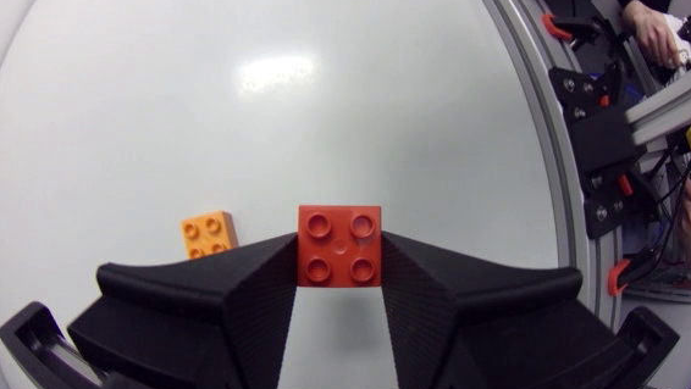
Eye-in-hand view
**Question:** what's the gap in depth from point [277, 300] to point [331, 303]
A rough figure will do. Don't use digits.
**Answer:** Ten centimetres.

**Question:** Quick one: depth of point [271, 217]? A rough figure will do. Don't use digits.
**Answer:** Eighteen centimetres.

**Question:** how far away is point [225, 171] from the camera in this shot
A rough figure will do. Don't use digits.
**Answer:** Eighteen centimetres.

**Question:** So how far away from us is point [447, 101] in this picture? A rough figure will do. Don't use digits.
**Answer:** Twenty-one centimetres.

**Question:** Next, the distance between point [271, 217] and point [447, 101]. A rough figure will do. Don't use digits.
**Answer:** Seventeen centimetres.

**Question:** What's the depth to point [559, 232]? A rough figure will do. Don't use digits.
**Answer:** Twenty centimetres.

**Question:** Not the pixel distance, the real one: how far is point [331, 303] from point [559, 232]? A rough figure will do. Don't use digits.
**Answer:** Twenty-one centimetres.

